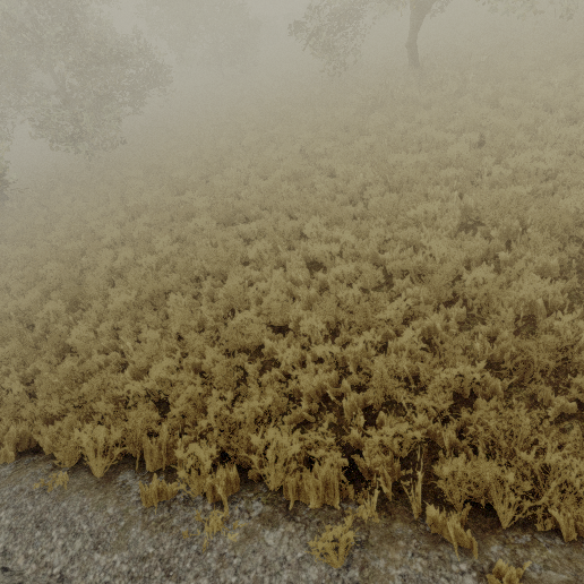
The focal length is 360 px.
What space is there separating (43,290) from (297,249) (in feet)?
22.7

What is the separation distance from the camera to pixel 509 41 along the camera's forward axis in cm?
1390

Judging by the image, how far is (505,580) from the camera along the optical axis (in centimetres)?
288

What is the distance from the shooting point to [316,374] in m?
5.45

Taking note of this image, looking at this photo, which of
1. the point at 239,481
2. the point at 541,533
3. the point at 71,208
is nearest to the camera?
the point at 541,533

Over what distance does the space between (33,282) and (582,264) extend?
12713 mm

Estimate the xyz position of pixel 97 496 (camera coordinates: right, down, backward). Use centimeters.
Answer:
(-242, 253, -446)

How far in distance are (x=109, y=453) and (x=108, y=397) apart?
1296mm

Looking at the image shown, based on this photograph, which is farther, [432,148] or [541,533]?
[432,148]

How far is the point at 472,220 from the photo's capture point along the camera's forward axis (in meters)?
7.35

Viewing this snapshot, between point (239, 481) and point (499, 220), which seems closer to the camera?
point (239, 481)

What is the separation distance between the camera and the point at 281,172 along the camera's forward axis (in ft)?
34.7

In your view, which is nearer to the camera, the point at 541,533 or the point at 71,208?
the point at 541,533

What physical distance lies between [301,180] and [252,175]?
6.12 ft

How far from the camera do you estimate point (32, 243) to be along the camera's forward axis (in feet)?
43.3

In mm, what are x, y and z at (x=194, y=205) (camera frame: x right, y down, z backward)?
(-3034, -2680, -11027)

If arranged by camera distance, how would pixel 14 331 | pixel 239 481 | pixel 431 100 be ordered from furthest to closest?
pixel 431 100, pixel 14 331, pixel 239 481

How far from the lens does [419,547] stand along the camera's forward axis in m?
3.29

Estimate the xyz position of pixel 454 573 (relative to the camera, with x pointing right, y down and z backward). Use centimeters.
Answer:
(133, 232, -307)

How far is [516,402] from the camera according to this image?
4.36 metres

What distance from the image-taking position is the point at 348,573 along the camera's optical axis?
323cm

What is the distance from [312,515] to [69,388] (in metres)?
4.98
